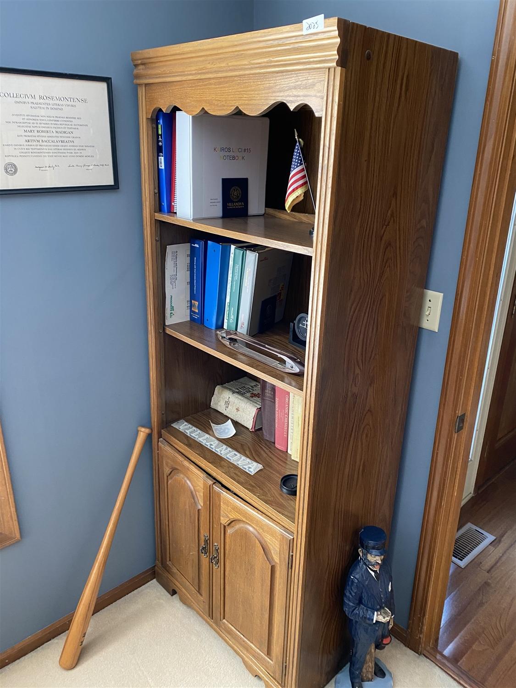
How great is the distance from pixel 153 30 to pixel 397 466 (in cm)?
150

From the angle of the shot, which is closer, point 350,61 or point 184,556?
point 350,61

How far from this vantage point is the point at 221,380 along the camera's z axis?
2014mm

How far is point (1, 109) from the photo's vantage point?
1341 millimetres

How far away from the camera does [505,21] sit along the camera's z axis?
120 centimetres

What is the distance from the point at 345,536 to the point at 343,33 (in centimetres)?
127

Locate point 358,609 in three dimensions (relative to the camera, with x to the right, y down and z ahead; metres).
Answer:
(0.29, 0.75, 1.52)

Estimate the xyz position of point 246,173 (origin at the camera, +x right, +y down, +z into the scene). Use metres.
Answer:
(-0.04, -0.52, 1.64)

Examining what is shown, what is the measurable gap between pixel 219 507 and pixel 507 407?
5.85 feet

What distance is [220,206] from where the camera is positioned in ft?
5.25

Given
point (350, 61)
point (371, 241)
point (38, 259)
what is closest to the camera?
point (350, 61)

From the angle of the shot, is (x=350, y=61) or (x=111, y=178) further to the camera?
(x=111, y=178)

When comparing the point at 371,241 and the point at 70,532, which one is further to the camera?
the point at 70,532

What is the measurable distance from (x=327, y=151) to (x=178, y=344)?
36.9 inches

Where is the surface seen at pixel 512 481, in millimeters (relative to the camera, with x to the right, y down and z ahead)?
(1305, 706, 2750)

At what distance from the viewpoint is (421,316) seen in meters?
1.53

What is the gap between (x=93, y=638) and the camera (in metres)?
1.86

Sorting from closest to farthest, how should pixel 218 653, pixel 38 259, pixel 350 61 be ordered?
pixel 350 61 → pixel 38 259 → pixel 218 653

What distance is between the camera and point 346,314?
4.15 ft

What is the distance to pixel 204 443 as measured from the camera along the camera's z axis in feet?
5.82

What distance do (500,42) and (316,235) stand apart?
2.03 feet

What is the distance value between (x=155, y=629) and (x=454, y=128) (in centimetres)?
185

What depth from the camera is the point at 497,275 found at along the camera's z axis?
1423 millimetres
